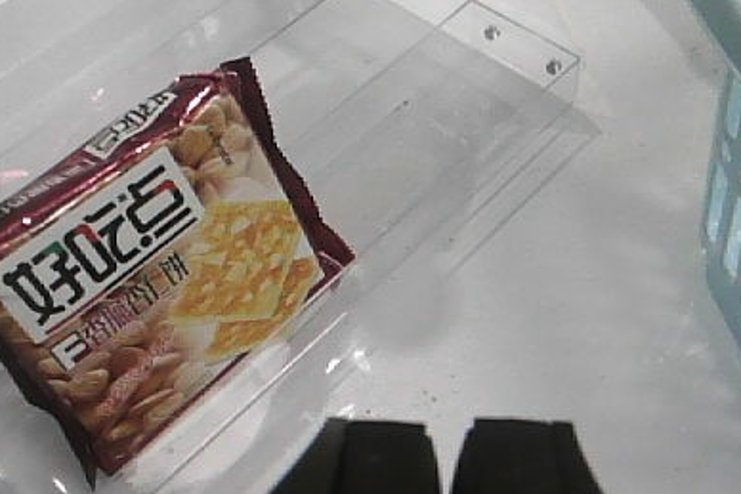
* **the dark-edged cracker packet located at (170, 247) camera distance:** 36.7 cm
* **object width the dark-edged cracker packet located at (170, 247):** 13.6 cm
